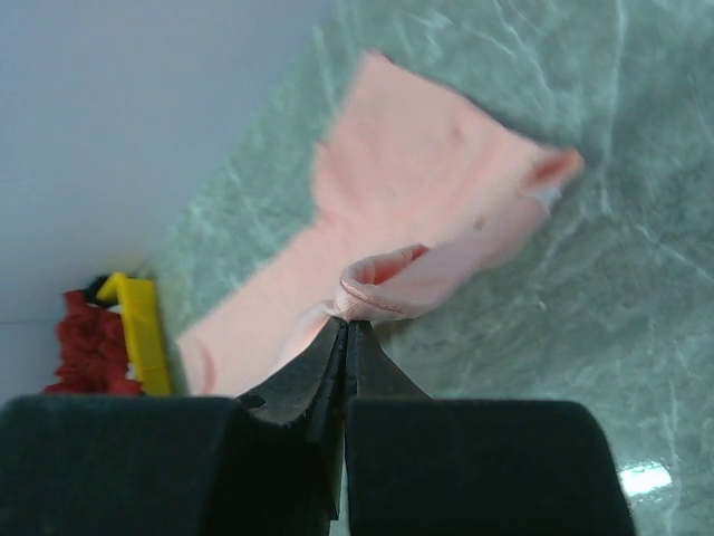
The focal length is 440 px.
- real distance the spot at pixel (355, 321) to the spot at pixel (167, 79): 523 millimeters
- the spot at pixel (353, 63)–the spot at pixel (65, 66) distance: 312 millimeters
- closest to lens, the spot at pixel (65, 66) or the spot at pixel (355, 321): the spot at pixel (355, 321)
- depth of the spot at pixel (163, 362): 780 millimeters
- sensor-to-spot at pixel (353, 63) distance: 497 millimeters
